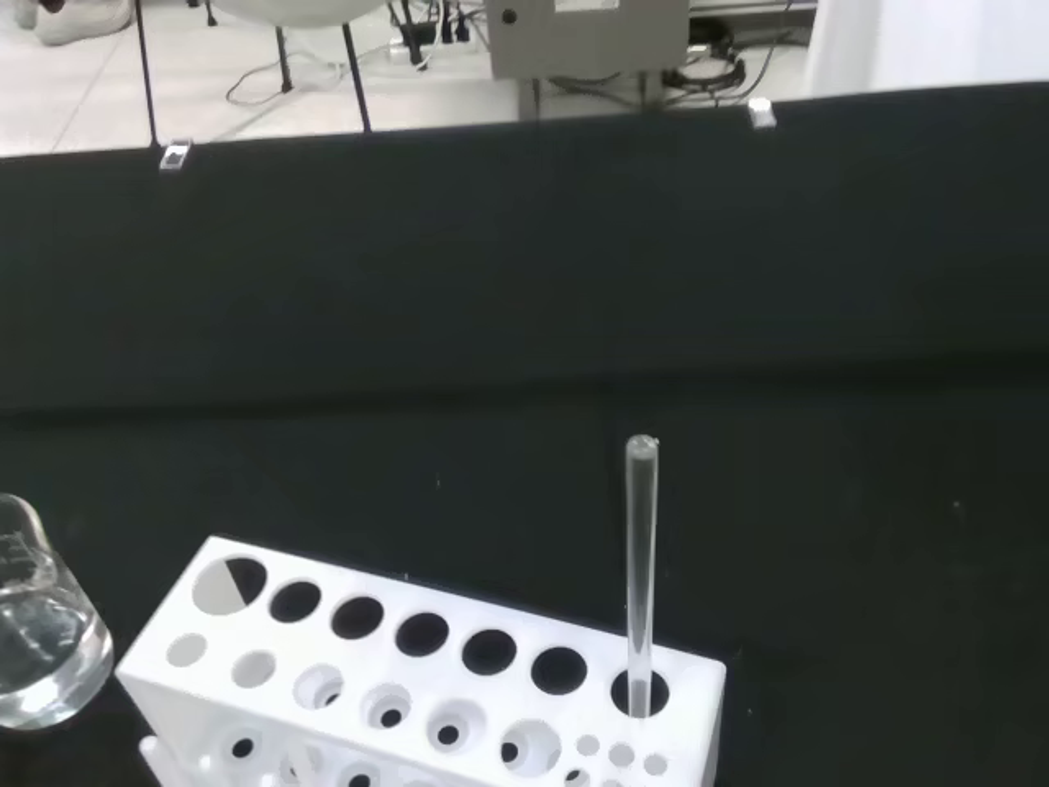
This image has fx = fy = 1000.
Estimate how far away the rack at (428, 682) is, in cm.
39.0
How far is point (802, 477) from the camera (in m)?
0.557
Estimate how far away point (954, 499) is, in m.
0.540
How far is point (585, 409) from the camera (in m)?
0.608
